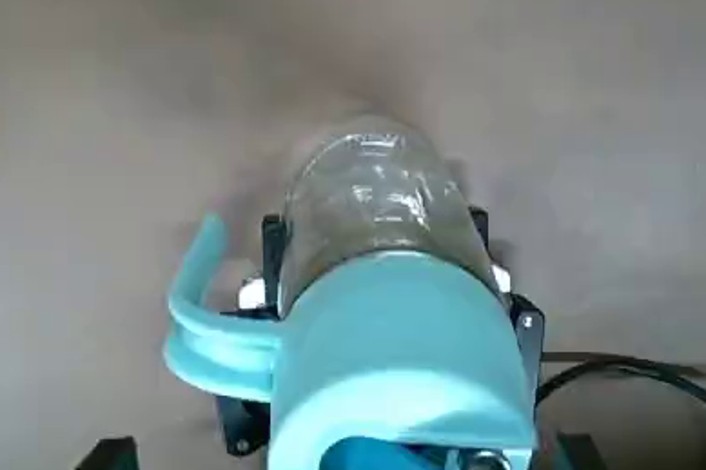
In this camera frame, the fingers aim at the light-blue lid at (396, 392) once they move up.
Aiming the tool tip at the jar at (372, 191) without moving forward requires 0 cm right and 5 cm up.
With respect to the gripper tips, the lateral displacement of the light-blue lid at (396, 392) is 1 cm right.
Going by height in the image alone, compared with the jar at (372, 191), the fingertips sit lower.
